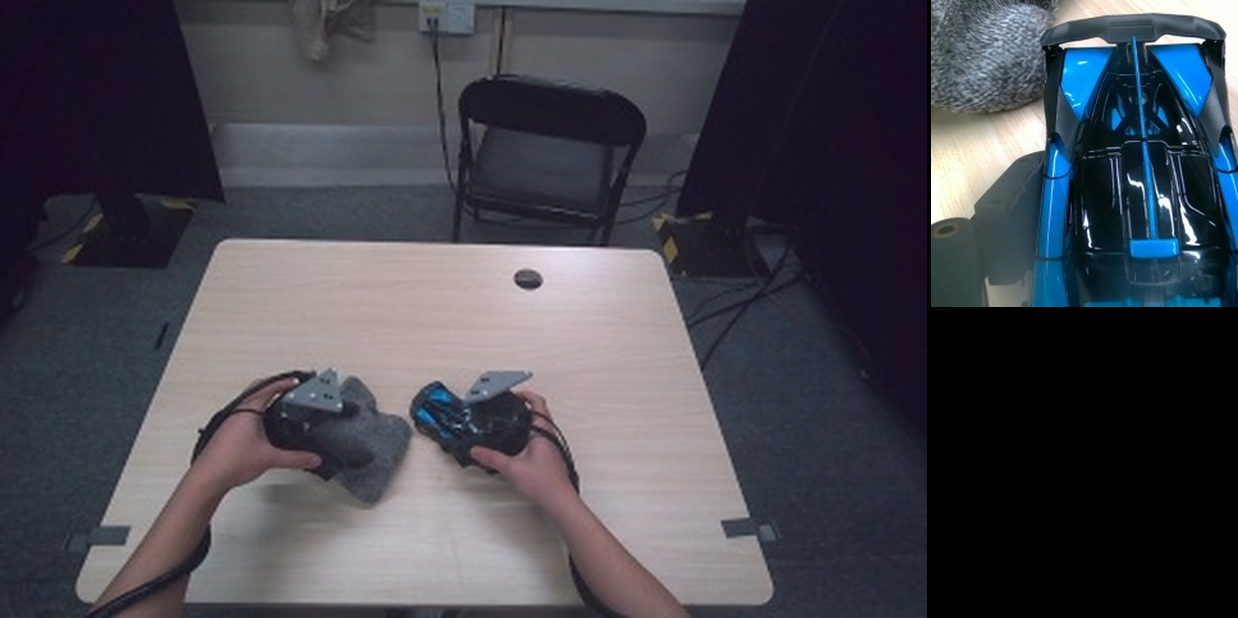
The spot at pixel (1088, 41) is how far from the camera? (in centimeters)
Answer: 9.6 centimeters
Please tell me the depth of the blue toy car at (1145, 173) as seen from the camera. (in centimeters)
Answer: 7.2 centimeters
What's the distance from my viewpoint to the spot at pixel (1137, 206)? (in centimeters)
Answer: 7.0 centimeters
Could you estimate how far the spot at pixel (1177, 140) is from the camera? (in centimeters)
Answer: 7.6 centimeters
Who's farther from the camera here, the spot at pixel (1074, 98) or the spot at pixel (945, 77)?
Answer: the spot at pixel (945, 77)
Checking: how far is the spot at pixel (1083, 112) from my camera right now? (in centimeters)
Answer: 8.4 centimeters
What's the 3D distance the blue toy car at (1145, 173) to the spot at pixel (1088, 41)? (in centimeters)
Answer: 5.2 centimeters
